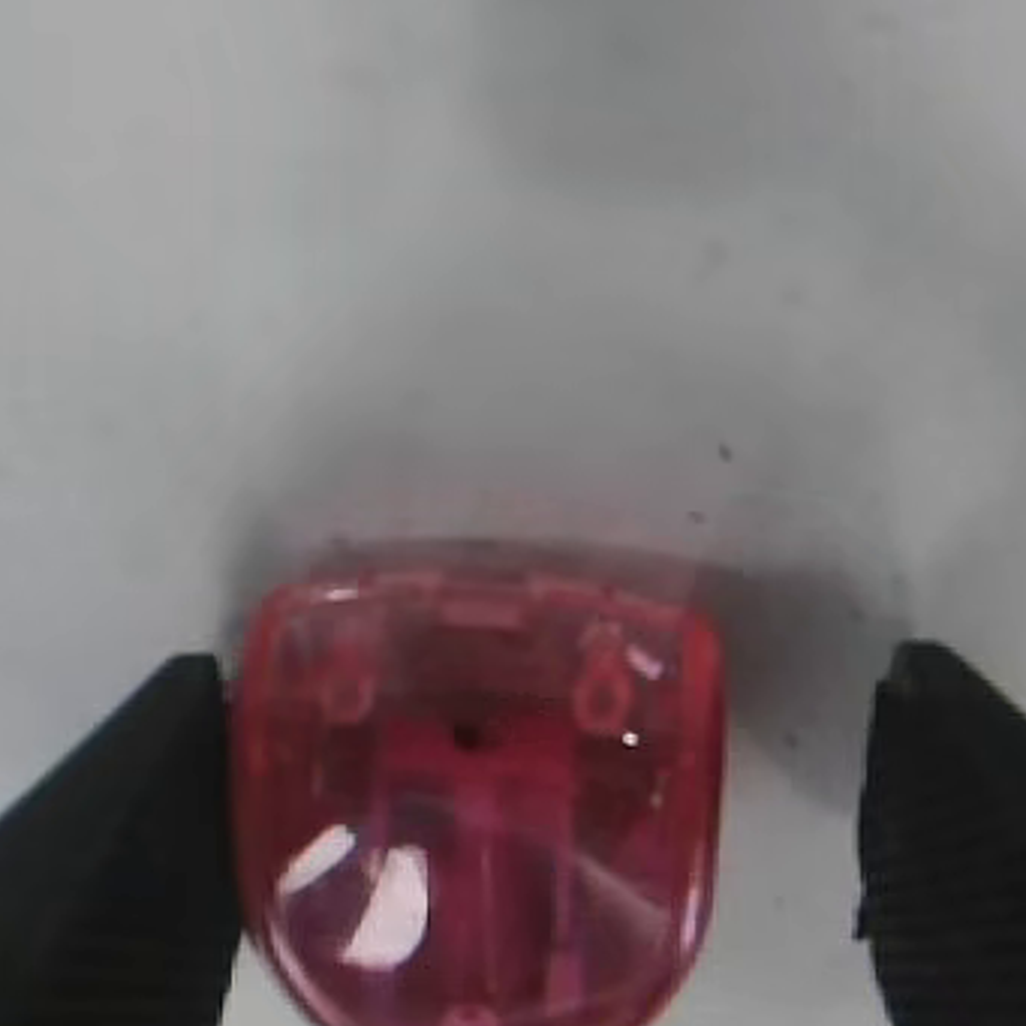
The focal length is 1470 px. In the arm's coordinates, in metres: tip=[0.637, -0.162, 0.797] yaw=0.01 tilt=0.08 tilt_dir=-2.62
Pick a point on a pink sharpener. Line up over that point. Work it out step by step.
Pink sharpener: pixel (479, 807)
Going straight down, the gripper lands at: (544, 694)
Offset right in the picture ≈ -0.004 m
Offset up in the picture ≈ 0.001 m
Picture right, in the arm's axes = (cos(yaw), sin(yaw)) = (cos(0.01), sin(0.01)) = (1.000, 0.010)
Picture up, in the arm's axes = (-sin(yaw), cos(yaw)) = (-0.010, 1.000)
Move = offset right · picture right + offset up · picture up = -0.004 · (1.000, 0.010) + 0.001 · (-0.010, 1.000) = (-0.004, 0.001) m
New position = tip + move = (0.637, -0.162) + (-0.004, 0.001) = (0.633, -0.161) m
Length of the move = √((-0.004)² + 0.001²) = 0.004 m
Lined up already (within 0.02 m)? 0.004 < 0.02, so yes
